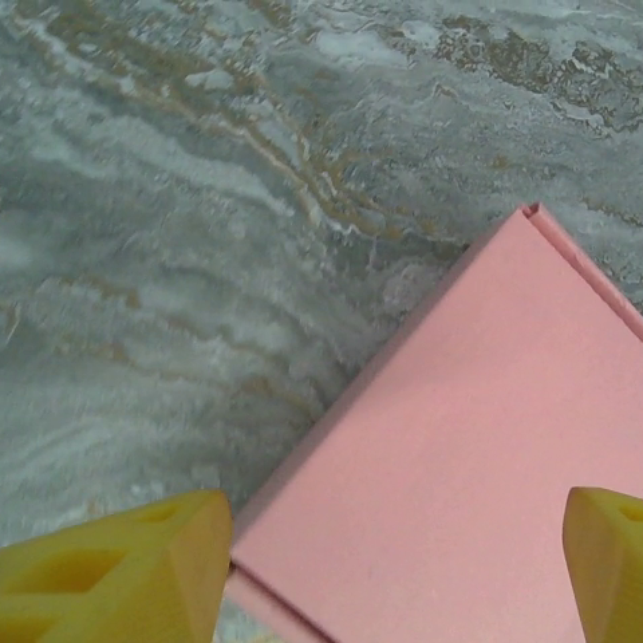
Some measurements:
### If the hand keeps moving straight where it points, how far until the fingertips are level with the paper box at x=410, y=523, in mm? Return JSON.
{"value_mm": 45}

